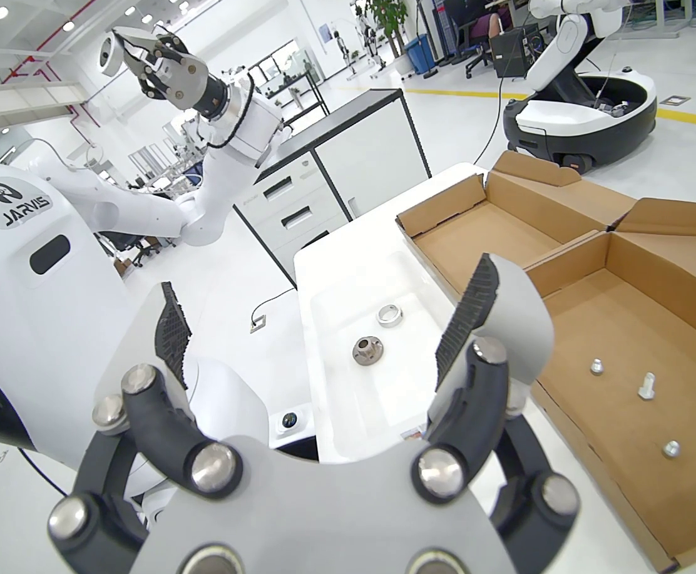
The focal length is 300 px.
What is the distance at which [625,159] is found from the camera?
5.081ft

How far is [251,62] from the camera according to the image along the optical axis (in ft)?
17.64

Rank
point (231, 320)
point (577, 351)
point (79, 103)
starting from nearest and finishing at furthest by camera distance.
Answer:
1. point (577, 351)
2. point (231, 320)
3. point (79, 103)

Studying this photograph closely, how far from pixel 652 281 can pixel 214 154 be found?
0.70m

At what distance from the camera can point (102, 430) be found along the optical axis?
70mm

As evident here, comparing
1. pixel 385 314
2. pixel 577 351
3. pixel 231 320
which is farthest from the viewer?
pixel 231 320

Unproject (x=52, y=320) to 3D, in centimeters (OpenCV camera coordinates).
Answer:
(-32.6, 3.8, 30.6)

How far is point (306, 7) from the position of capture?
4863 millimetres

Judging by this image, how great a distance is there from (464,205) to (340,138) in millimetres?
556

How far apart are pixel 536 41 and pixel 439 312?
379.2cm

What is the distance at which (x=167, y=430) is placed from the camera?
0.214 feet

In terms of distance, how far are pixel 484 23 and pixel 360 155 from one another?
3941 mm

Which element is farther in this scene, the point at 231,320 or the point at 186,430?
the point at 231,320

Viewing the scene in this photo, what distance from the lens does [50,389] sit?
304 mm

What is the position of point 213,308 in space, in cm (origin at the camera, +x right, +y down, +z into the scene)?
(-128.4, 20.6, 276.3)

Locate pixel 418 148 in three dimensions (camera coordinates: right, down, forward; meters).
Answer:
(0.258, -0.520, 1.110)

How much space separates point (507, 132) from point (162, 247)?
5.74m

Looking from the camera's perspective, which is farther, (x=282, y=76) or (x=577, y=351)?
(x=282, y=76)

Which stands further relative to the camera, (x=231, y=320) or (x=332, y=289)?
(x=231, y=320)

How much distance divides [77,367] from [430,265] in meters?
0.53

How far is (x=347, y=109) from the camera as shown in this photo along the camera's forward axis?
3.772 feet

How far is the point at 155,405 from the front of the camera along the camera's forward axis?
69 mm

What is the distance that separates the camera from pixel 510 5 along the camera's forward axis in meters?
2.92
